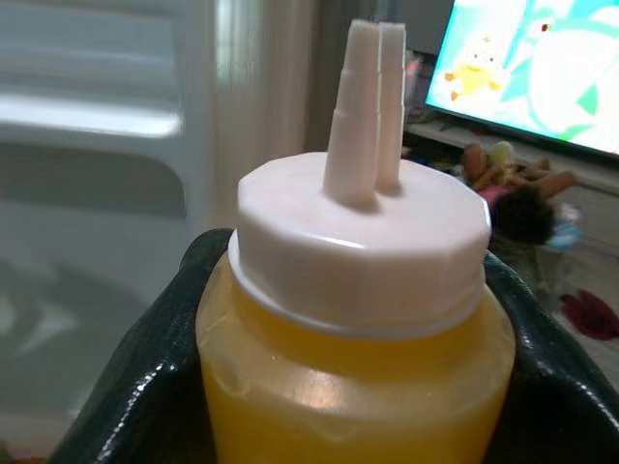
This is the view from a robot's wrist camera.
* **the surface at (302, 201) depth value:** 6 centimeters
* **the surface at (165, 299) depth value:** 6 centimeters
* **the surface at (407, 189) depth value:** 6 centimeters
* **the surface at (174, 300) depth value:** 6 centimeters
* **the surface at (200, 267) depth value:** 7 centimeters
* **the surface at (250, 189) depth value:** 6 centimeters
